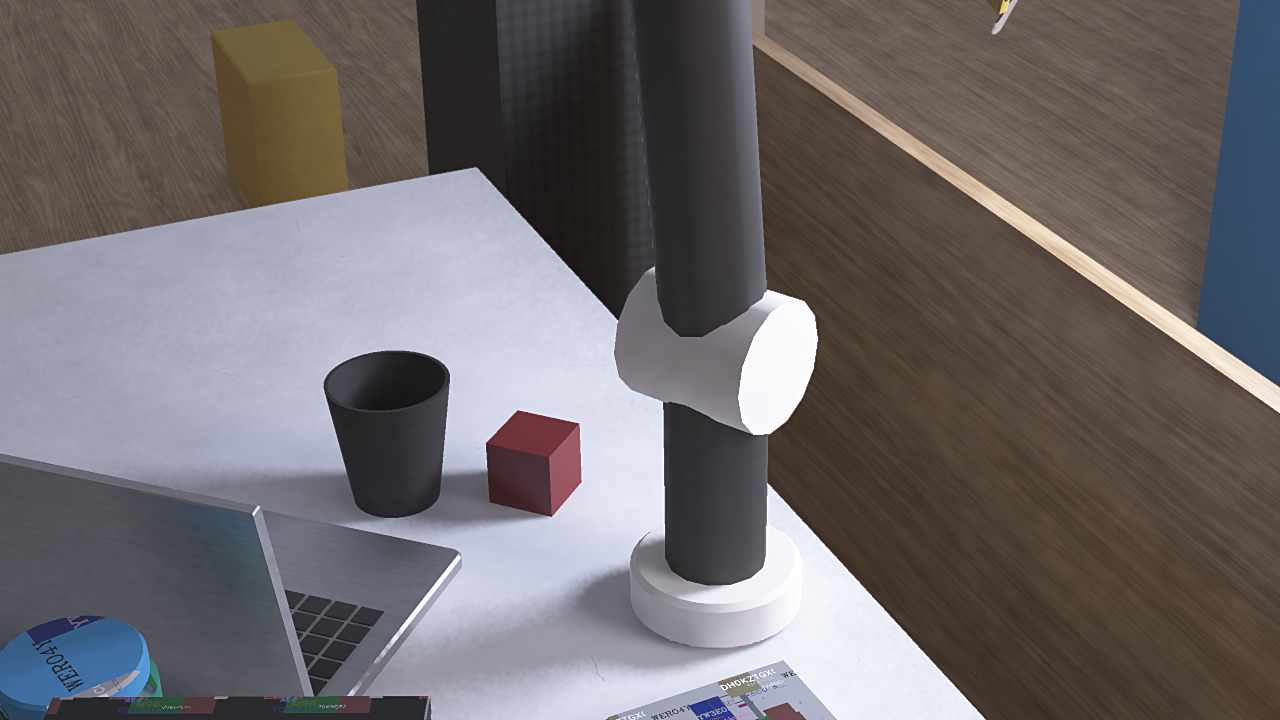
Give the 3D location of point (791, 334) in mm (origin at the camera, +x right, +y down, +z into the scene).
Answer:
(90, -15, 1187)

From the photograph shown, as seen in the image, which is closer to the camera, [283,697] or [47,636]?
[283,697]

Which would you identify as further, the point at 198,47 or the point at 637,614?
the point at 198,47

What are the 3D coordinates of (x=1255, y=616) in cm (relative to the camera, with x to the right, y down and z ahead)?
(39.1, 16.3, 126.4)

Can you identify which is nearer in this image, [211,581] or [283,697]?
[283,697]

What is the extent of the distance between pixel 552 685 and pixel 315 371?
0.450 meters

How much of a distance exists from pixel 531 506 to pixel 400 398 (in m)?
0.125

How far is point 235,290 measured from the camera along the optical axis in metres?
1.708

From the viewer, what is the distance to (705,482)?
4.005ft

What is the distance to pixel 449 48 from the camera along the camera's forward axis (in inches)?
84.19

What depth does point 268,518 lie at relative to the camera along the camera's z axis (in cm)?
137.5

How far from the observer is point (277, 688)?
115.0 cm

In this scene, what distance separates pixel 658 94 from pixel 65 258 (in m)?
0.860

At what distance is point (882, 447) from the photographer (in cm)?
170.3

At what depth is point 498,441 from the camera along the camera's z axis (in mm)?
1388

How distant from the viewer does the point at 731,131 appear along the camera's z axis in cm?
109.8

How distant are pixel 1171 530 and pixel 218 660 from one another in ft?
2.060

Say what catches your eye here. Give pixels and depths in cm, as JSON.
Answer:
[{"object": "cup", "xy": [395, 439], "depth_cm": 135.3}]
